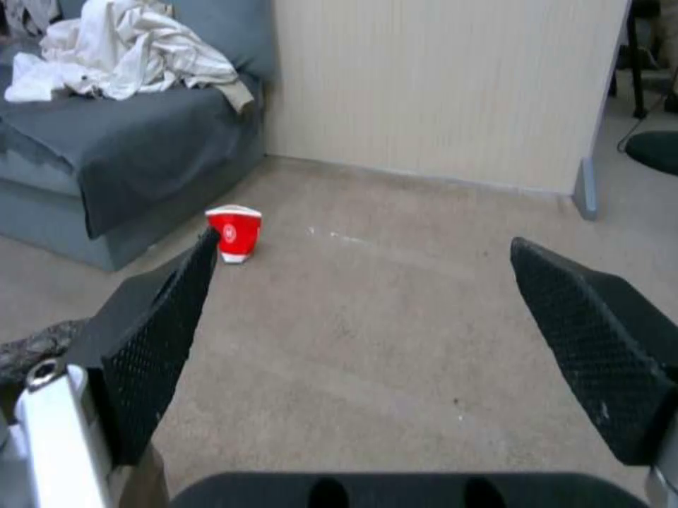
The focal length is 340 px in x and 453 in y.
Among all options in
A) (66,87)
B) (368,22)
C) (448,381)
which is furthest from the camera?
(368,22)

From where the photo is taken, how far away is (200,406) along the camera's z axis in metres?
0.61

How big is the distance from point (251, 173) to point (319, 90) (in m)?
0.35

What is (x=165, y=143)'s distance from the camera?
3.048 feet

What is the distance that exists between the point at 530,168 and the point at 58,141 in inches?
52.77

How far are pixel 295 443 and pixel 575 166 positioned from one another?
1108mm

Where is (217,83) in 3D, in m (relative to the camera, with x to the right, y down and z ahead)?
(-0.399, -0.417, 1.116)

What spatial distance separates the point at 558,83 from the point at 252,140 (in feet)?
3.44

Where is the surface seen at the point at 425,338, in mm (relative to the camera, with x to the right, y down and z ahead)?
(174, 130, 712)

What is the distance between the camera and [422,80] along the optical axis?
1178 millimetres

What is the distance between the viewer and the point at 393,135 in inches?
50.30

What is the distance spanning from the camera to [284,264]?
920 millimetres

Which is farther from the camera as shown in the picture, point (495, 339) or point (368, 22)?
point (368, 22)

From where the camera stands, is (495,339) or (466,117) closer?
(495,339)

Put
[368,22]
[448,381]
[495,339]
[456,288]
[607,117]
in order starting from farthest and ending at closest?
[607,117] > [368,22] > [456,288] > [495,339] > [448,381]

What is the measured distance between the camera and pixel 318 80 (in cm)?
129.1

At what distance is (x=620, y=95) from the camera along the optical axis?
209.7 centimetres

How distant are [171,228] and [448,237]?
2.702 feet

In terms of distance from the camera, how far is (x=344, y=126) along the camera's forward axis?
4.352 feet

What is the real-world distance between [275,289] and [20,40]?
1.55 meters

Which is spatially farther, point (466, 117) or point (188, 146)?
point (466, 117)

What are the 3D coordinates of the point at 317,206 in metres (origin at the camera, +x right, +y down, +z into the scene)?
(-0.078, -0.120, 1.149)

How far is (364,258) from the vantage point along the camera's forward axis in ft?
3.04
